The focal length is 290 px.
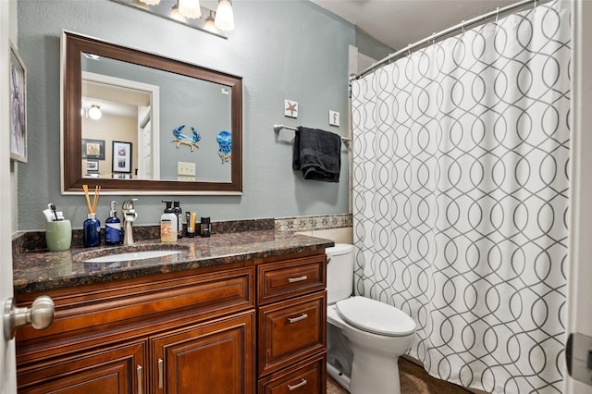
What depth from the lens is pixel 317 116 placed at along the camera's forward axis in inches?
82.6

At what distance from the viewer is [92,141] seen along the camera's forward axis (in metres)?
1.33

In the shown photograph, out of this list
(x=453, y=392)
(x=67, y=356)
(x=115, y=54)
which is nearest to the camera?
(x=67, y=356)

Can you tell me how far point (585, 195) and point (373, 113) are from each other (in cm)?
187

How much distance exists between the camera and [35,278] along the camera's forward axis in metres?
0.78

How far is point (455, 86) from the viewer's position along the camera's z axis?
1587 mm

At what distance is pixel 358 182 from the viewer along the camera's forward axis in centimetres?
219

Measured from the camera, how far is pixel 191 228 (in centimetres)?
152

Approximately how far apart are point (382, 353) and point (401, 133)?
1316mm

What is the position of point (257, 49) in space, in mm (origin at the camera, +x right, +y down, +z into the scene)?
(-244, -936, 1810)

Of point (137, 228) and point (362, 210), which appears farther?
point (362, 210)

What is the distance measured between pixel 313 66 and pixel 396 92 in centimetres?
62

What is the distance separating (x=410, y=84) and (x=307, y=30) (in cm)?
83

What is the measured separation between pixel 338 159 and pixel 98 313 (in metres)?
1.64

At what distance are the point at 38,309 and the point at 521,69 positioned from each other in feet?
6.32

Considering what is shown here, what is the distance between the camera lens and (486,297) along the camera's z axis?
58.6 inches

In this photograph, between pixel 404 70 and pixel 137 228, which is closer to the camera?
pixel 137 228

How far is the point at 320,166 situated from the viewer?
6.32ft

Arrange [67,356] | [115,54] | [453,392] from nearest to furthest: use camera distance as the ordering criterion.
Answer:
[67,356] < [115,54] < [453,392]

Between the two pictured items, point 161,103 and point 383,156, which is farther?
point 383,156

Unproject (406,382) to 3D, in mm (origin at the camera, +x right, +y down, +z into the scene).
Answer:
(688, 1154, 1775)

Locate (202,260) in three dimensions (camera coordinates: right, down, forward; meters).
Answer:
(-0.34, 0.23, 1.02)

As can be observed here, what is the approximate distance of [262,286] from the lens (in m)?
1.18
